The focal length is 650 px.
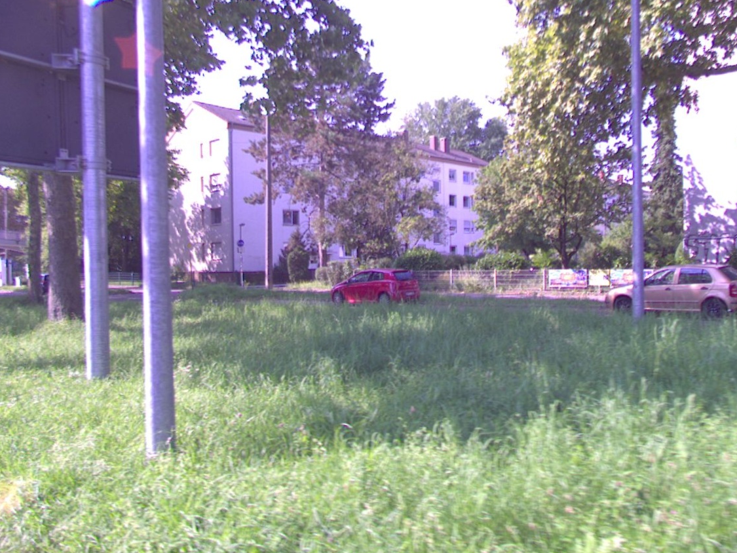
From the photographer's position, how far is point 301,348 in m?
8.32

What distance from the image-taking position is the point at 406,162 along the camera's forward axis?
36.8m

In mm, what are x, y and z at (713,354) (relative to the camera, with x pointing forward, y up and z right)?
(5752, -689, 3133)

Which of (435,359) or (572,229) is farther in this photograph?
(572,229)

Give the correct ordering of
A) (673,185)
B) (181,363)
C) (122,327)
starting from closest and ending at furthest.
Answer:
(181,363)
(122,327)
(673,185)

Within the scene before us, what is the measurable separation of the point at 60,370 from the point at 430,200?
3078 centimetres

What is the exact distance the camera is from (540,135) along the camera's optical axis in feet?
81.2

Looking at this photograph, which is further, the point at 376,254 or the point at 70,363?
the point at 376,254

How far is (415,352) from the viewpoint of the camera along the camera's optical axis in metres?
7.05

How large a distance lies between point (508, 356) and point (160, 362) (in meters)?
4.07

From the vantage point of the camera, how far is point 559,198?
92.5 feet

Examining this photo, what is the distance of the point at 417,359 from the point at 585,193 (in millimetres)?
24471

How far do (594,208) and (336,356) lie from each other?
2205cm

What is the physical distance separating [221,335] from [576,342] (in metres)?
5.59

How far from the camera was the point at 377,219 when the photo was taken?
41126 millimetres

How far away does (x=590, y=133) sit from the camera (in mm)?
26619

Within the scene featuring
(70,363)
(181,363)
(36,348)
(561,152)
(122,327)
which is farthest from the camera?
(561,152)

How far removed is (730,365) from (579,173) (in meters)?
23.6

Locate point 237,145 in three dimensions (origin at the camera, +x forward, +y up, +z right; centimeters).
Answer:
(5384, 1032, -1058)

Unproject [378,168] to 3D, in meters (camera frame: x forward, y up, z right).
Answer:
(36.18, 5.81, 0.60)

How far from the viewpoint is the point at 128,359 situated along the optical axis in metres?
8.36

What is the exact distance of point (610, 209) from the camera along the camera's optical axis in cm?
2801

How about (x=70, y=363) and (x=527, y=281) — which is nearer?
(x=70, y=363)
